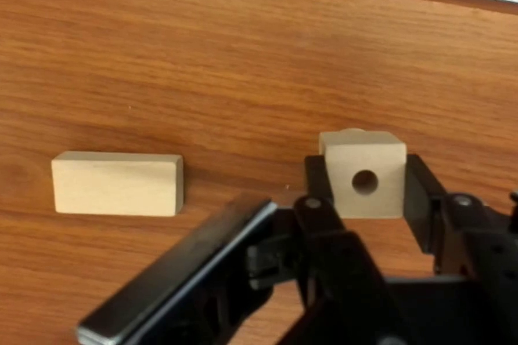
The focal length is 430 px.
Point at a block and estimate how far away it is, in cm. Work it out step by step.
Position in the image: (108, 183)
Endpoints: (53, 181), (183, 185)
Apparent span = √((183 - 53)² + (185 - 181)²) = 130 px
Actual span ≈ 6.2 cm
Depth = focal length · actual span / apparent span = 430 · 6.2 / 130 = 20.5 cm
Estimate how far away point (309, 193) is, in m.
0.134
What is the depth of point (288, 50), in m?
0.212
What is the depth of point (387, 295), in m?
0.081
